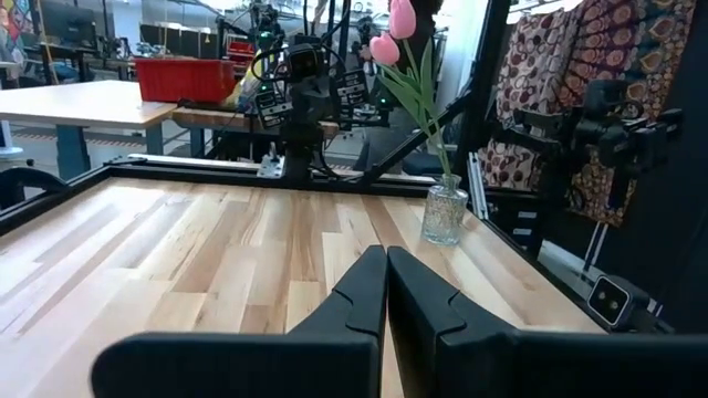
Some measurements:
Depth check: which is nearer the camera, pixel <282, 70> or pixel <624, 69>?
(A) pixel <282, 70>
(B) pixel <624, 69>
Answer:
A
How far does pixel <274, 306> lie from the point of view of this shot?
(A) 38.1 centimeters
(B) 17.7 centimeters
Answer:
A
Give me the range from the camera to pixel <424, 370>.
(A) 1.5 centimeters
(B) 3.2 centimeters
(C) 0.7 centimeters
(D) 6.9 centimeters
Answer:
D
What's the distance from my viewpoint to pixel <531, 21>?
(A) 287.6 centimeters
(B) 63.6 centimeters
(C) 135.3 centimeters
Answer:
A
